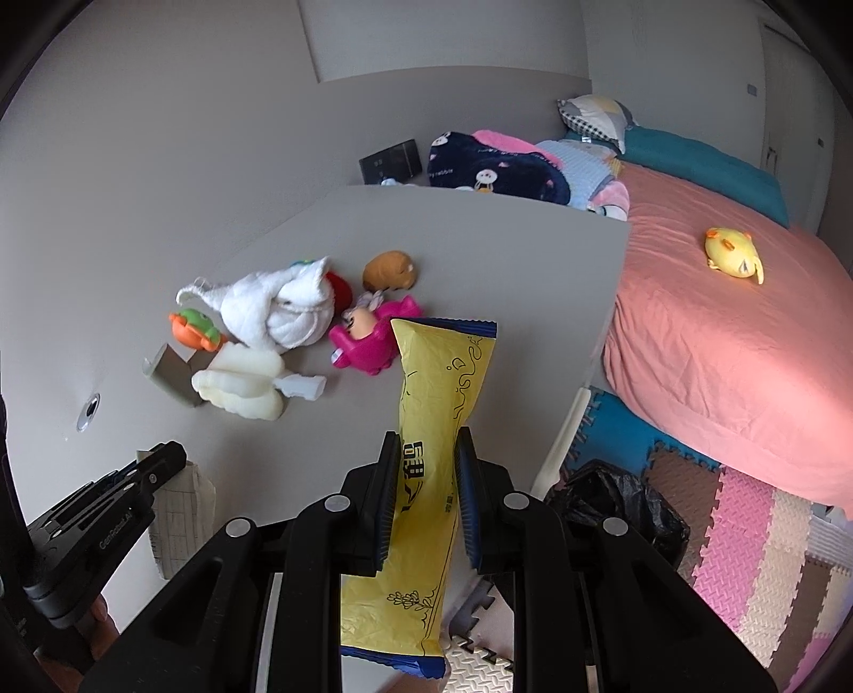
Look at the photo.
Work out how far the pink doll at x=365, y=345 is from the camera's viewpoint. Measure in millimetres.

198

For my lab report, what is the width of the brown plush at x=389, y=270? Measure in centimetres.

4.5

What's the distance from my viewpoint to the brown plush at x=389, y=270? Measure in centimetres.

26.1

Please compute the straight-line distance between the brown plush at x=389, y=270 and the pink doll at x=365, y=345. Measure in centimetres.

9.0

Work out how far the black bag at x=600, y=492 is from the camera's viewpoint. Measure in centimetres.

63.5

